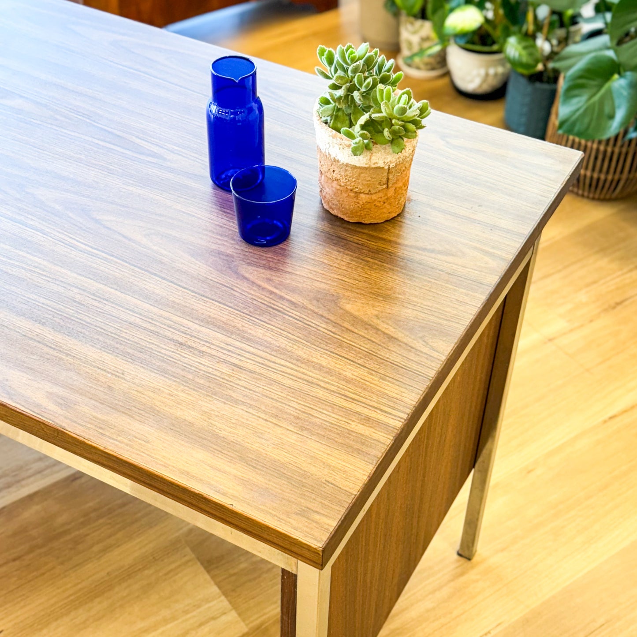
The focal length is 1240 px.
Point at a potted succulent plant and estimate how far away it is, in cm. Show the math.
Pixel: (365, 134)
Opposite edges: (360, 46), (369, 223)
Span in the image = √((369 − 360)² + (223 − 46)²) = 177 px
Physical span ≈ 20.4 cm
Depth = focal length × physical span ÷ span in the image = 1240 × 20.4 ÷ 177 = 142.9 cm
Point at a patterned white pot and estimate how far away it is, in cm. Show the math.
Pixel: (416, 42)
Opposite edges: (405, 13), (430, 77)
Span in the image = √((430 − 405)² + (77 − 13)²) = 69 px
Physical span ≈ 18.2 cm
Depth = focal length × physical span ÷ span in the image = 1240 × 18.2 ÷ 69 = 327.1 cm
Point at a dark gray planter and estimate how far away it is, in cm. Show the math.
Pixel: (528, 105)
Opposite edges: (524, 76), (532, 136)
Span in the image = √((532 − 524)² + (136 − 76)²) = 61 px
Physical span ≈ 14.4 cm
Depth = focal length × physical span ÷ span in the image = 1240 × 14.4 ÷ 61 = 292.7 cm
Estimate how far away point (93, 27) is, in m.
1.891
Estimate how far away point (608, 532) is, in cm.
203.5
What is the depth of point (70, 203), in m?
1.526
